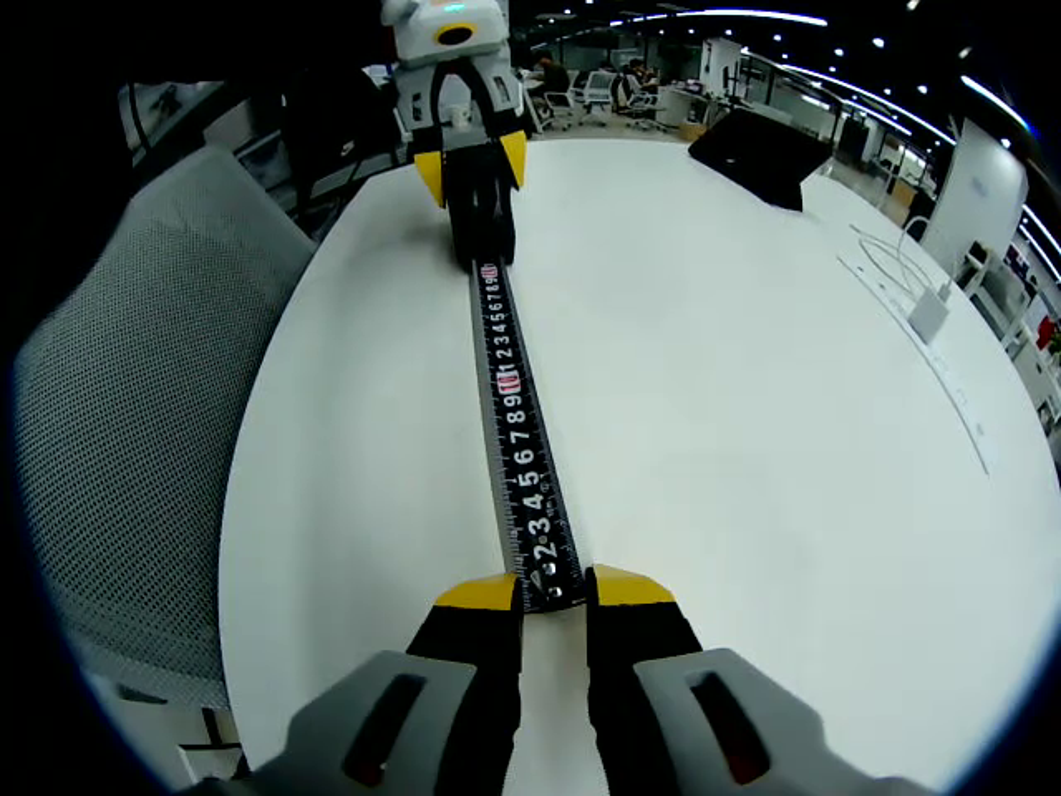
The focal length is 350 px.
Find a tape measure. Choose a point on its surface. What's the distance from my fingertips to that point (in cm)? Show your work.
Where the fingertips would meet: at (554, 568), depth ≈ 12.5 cm
Tape measure: at (528, 498), depth ≈ 13.6 cm
Ahead = object depth − fingertip depth = 13.6 − 12.5 = 1.1 cm
Right of the fingertips ≈ -1.0 cm
Down from the fingertips ≈ -2.6 cm
Straight-line distance = √(ahead² + right² + down²) = √(1.1² + (-1.0)² + (-2.6)²) = 3.0 cm
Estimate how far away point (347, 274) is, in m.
0.26
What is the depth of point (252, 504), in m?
0.14
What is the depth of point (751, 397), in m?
0.17
